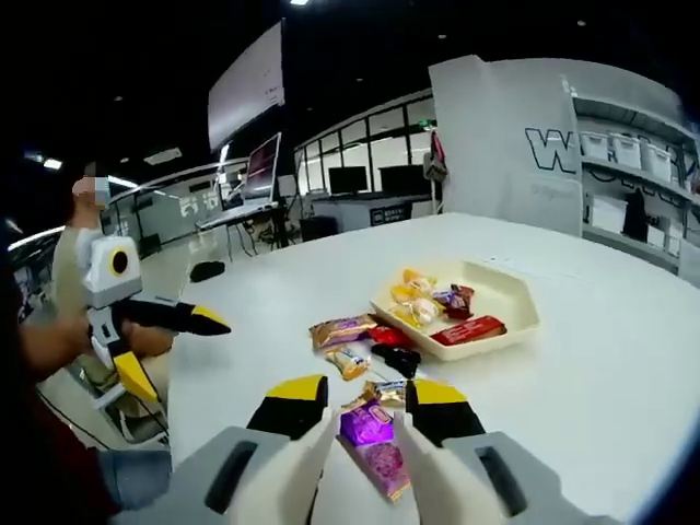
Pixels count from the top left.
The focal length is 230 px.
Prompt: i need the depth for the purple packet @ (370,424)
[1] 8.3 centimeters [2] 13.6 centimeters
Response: [2]

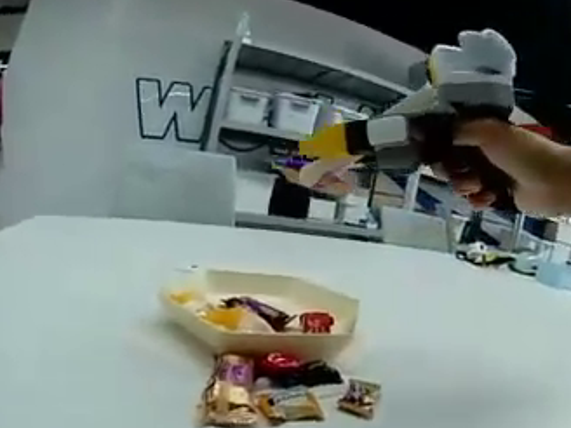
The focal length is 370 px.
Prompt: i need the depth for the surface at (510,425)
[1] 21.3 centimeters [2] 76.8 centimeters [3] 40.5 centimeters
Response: [1]

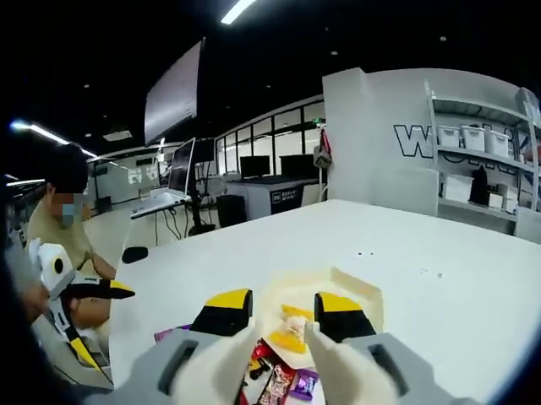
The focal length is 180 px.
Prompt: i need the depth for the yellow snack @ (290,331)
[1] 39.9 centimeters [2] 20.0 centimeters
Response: [2]

